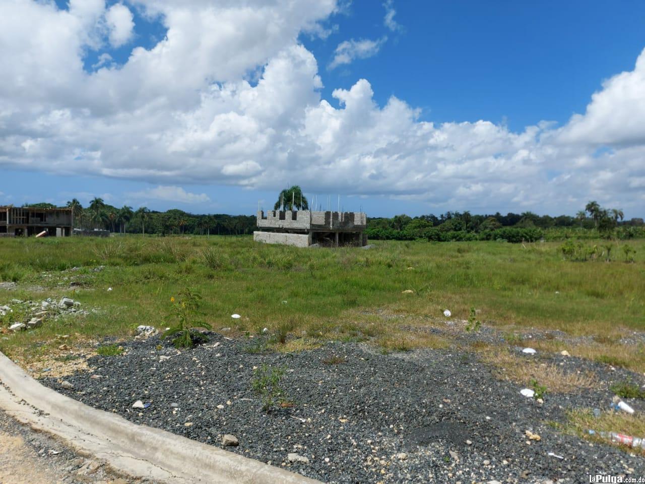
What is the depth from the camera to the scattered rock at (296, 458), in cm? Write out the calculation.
Edge pixels: (286, 458), (309, 460)
Physical size across the view ~ 16.5 cm
Size in pixels = sqrt((309 - 286)**2 + (460 - 458)**2) = 23 px
Focal length ~ 440 px
Depth = focal length * physical size / size in pixels = 440 * 16.5 / 23 = 315.7 cm
